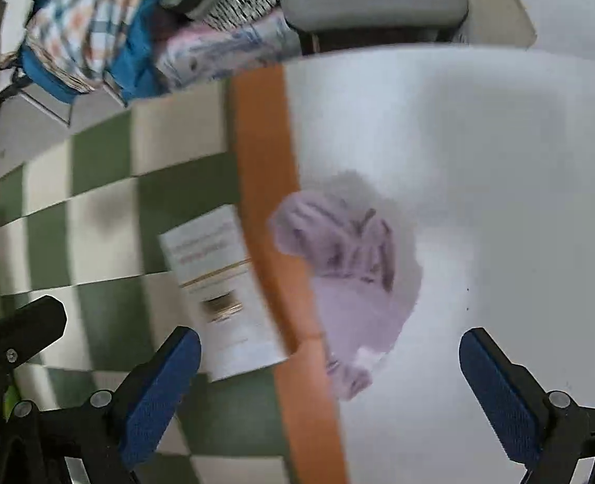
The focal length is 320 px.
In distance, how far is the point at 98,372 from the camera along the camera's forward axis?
0.721 ft

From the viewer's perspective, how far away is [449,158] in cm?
19.3

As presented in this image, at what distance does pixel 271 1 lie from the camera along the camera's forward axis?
55.6cm

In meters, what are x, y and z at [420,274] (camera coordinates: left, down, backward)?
(-0.078, 0.021, -0.193)

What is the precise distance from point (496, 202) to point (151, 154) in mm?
250

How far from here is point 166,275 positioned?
0.699 ft

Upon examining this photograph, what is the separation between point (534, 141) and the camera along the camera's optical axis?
0.185m

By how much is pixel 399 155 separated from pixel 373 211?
1.65 inches

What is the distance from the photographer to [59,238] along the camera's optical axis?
0.229 meters

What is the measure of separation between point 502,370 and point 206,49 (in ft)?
2.608

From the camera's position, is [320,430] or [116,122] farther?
[116,122]

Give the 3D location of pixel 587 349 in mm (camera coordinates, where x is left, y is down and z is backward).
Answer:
(-234, 91, -172)

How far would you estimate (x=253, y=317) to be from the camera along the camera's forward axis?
0.629 feet

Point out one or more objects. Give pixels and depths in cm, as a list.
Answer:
- white leaflet [222, 296]: 19.5 cm
- green-and-white checked cloth [106, 228]: 22.2 cm
- white tabletop [513, 176]: 18.7 cm

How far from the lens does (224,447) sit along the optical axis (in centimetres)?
20.4

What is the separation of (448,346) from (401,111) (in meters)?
0.162

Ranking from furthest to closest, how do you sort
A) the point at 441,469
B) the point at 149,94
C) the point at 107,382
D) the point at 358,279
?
the point at 149,94 → the point at 107,382 → the point at 441,469 → the point at 358,279

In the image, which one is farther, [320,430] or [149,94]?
[149,94]
